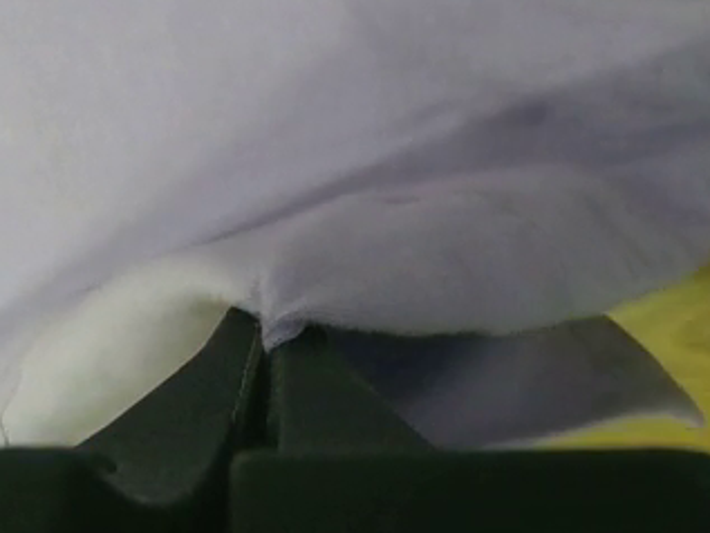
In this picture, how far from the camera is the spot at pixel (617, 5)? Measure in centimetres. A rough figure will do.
roughly 20 centimetres
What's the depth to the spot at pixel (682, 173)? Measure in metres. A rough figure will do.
roughly 0.21 metres
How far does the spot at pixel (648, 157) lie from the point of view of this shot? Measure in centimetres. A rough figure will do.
roughly 21 centimetres
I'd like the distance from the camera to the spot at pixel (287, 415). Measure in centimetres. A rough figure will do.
roughly 9 centimetres
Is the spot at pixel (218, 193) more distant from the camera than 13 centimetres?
yes
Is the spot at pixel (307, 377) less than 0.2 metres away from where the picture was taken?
yes
